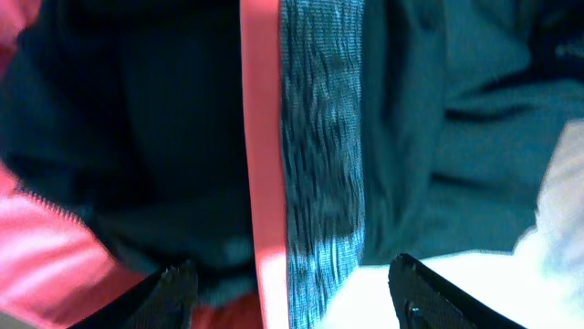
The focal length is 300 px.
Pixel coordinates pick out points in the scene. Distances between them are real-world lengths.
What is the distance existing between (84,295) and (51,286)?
1.8 cm

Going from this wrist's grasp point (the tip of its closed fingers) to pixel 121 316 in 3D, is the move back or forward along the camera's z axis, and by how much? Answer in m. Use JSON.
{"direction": "back", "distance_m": 0.037}

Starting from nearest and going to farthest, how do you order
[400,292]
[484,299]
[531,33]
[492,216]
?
[400,292] < [531,33] < [492,216] < [484,299]

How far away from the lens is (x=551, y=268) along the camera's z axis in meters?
0.194

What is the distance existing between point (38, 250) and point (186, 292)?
129 millimetres

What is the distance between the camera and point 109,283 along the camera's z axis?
166 mm

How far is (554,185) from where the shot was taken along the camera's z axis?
176mm

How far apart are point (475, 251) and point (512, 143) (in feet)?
0.217

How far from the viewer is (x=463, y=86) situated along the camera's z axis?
148 mm

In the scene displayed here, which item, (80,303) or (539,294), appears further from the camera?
(539,294)

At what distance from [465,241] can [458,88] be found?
0.087m

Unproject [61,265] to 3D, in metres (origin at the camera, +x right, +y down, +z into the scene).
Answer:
(-0.129, 0.056, 0.163)

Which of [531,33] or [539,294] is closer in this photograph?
[531,33]

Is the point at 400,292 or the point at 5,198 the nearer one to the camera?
the point at 400,292

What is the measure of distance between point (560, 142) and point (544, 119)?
0.024 meters

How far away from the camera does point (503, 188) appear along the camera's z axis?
163 mm

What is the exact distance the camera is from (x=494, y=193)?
162 mm

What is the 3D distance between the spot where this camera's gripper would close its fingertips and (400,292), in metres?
0.034

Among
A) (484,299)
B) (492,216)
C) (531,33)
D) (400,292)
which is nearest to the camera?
(400,292)

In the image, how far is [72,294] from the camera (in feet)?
0.543

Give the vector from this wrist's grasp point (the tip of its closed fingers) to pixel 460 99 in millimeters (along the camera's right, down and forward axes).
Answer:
(86, -67, 55)

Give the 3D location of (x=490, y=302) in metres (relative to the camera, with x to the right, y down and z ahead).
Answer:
(0.132, 0.092, 0.198)

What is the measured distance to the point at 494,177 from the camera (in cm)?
16.1

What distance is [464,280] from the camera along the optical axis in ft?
0.626

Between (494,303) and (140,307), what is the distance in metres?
0.226

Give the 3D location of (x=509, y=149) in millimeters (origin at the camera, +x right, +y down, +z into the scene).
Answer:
(116, -8, 159)

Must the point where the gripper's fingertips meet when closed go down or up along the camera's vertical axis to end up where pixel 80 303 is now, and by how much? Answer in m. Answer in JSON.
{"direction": "down", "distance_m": 0.045}
